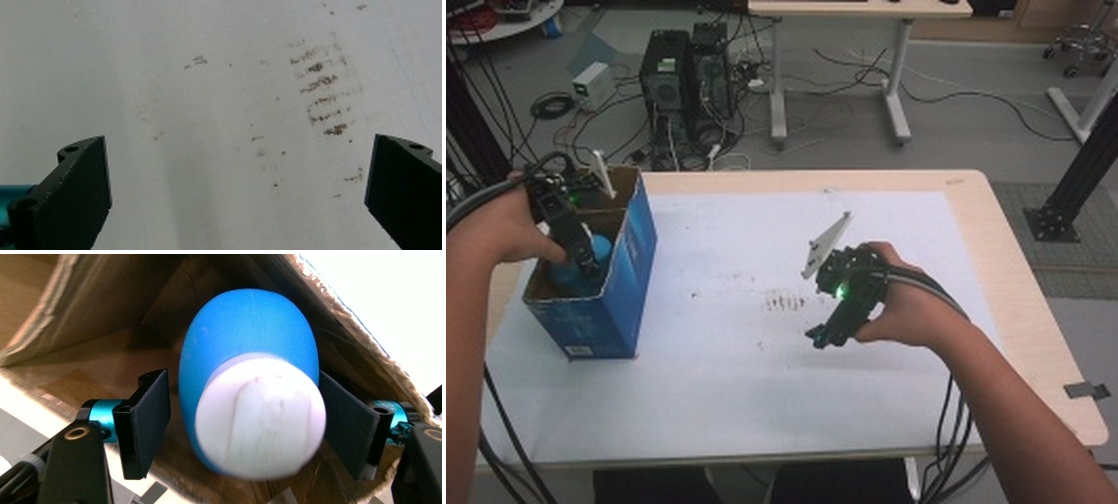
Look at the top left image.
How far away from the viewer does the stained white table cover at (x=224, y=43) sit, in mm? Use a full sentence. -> Relative to the camera, the stained white table cover at (x=224, y=43) sits at a depth of 231mm.
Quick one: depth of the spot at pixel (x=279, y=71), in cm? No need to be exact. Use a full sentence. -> From where the picture was taken, the spot at pixel (x=279, y=71) is about 23cm away.
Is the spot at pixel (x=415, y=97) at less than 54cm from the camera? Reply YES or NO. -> YES
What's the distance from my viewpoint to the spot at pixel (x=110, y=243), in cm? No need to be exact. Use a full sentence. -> The estimated depth of the spot at pixel (x=110, y=243) from the camera is 20cm.
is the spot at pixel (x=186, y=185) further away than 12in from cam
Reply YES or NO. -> NO
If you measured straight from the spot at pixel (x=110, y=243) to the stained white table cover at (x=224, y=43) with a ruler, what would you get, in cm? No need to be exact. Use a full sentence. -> The real-world distance between the spot at pixel (x=110, y=243) and the stained white table cover at (x=224, y=43) is approximately 15cm.
